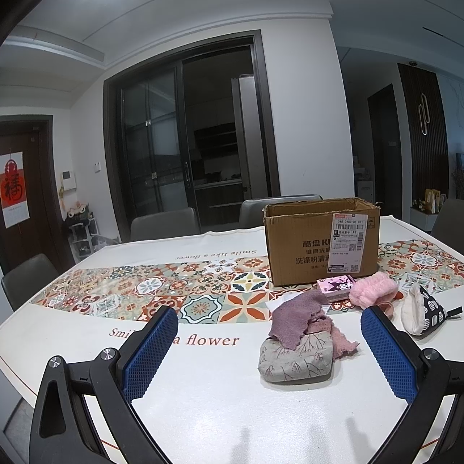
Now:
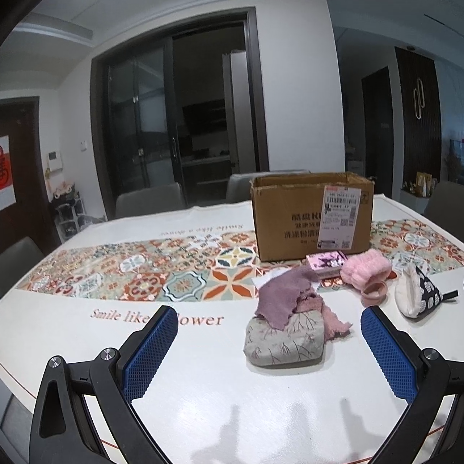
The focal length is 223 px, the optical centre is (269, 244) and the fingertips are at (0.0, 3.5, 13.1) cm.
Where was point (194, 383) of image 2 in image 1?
[211, 398]
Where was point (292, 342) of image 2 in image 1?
[302, 360]
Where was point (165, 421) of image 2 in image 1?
[181, 431]
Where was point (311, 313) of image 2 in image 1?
[321, 334]
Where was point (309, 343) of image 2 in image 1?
[318, 361]
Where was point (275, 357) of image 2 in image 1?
[287, 374]
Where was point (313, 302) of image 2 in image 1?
[323, 323]
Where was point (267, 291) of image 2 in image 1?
[280, 314]
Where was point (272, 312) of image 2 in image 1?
[285, 333]
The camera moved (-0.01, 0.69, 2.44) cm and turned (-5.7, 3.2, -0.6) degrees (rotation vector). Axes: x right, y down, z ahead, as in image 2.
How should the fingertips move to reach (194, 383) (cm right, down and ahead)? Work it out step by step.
In image 1: (211, 398)
Lens distortion: too large to triangulate
Estimated depth ≈ 21.0 cm
Right of the camera ≈ -8.5 cm
Down from the camera ≈ 16.1 cm
From the fingertips = (right, down, depth) - fingertips = (-8.5, 16.1, 21.0) - (0.0, 3.5, 13.1) = (-8.5, 12.6, 7.9) cm
Is that point where the fingertips would close? no
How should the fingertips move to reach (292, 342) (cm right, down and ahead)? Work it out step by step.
In image 1: (302, 360)
Lens distortion: too large to triangulate
Estimated depth ≈ 22.2 cm
Right of the camera ≈ 2.5 cm
Down from the camera ≈ 10.5 cm
From the fingertips = (right, down, depth) - fingertips = (2.5, 10.5, 22.2) - (0.0, 3.5, 13.1) = (2.5, 7.0, 9.1) cm
Is that point where the fingertips would close? no
